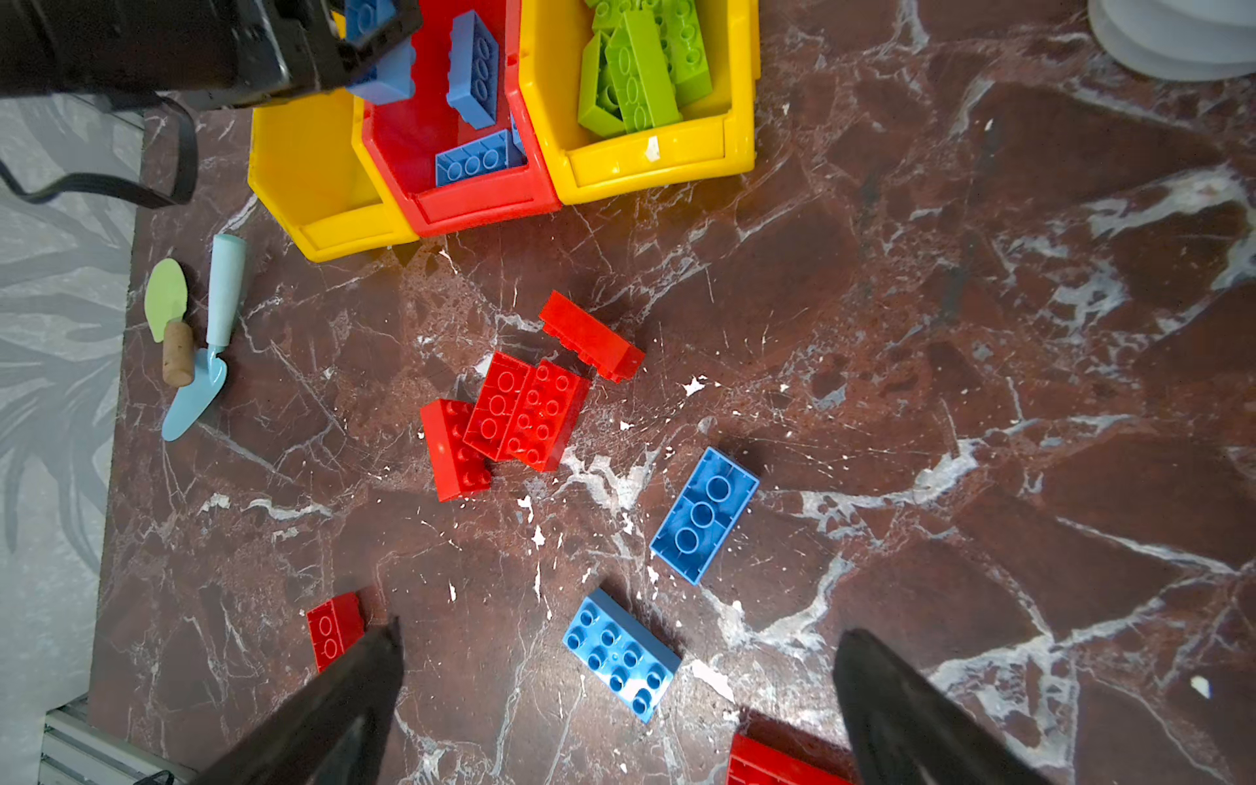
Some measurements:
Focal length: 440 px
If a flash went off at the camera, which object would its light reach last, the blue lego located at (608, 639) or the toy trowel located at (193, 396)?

The toy trowel

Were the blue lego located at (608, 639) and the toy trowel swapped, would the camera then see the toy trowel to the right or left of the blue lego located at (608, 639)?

Right

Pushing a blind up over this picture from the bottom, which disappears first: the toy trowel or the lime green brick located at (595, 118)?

The toy trowel

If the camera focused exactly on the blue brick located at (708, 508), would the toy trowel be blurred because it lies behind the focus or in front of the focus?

Behind the focus

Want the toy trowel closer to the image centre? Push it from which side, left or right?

Left

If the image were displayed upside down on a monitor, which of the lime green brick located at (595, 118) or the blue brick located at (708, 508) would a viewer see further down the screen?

The lime green brick

